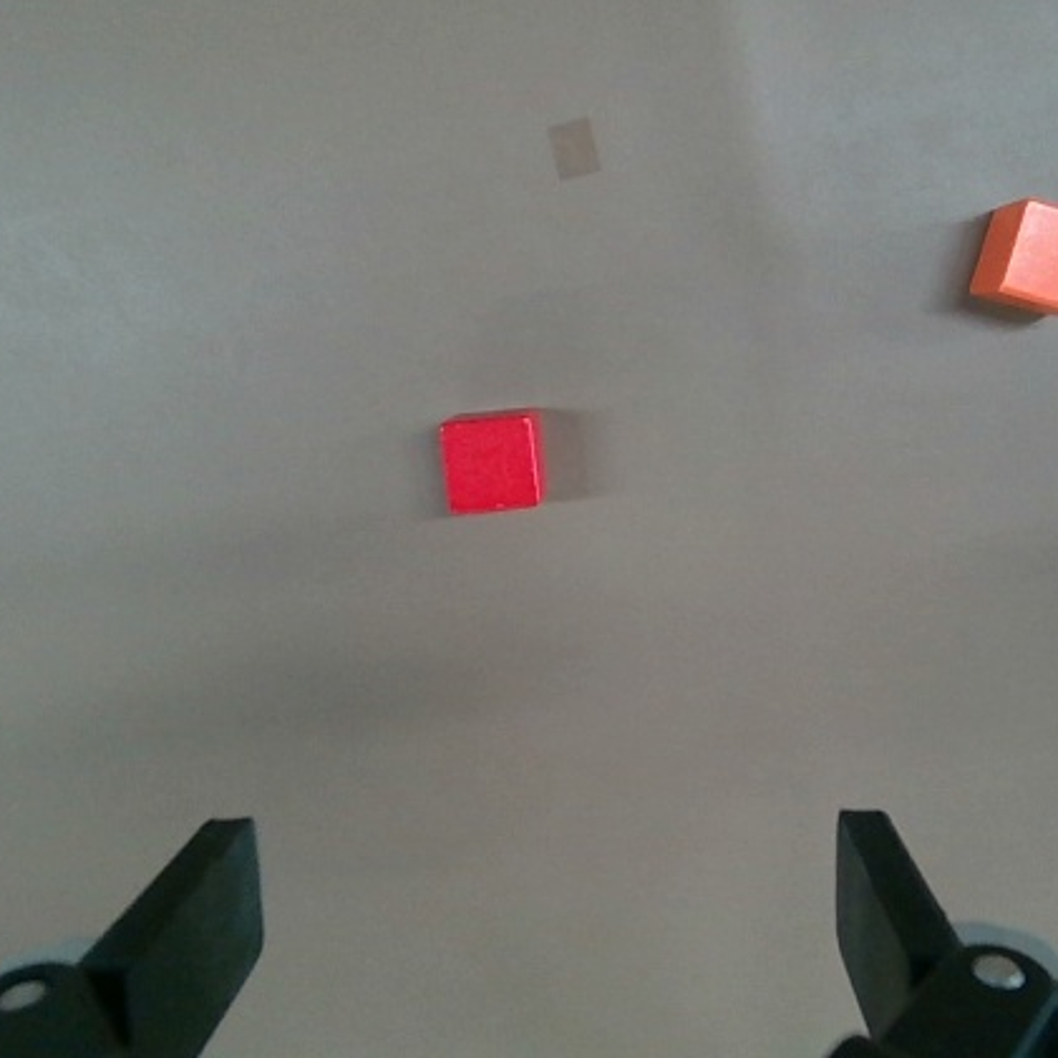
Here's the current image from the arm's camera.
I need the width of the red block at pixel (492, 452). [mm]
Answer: 53 millimetres
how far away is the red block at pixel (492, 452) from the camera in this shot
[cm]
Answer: 51.1 centimetres
